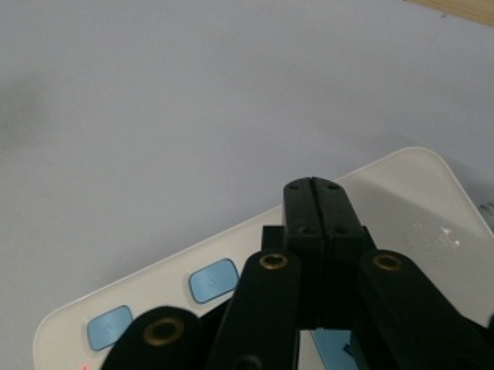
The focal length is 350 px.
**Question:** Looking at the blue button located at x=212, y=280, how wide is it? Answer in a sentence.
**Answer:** The blue button located at x=212, y=280 measures 1.1 cm across.

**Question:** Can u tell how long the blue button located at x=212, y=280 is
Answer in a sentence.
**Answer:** The span of the blue button located at x=212, y=280 along its longest direction is 1.7 cm.

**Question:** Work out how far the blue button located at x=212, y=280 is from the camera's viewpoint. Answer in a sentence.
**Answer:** The blue button located at x=212, y=280 lies at roughly 12.3 cm from the camera.

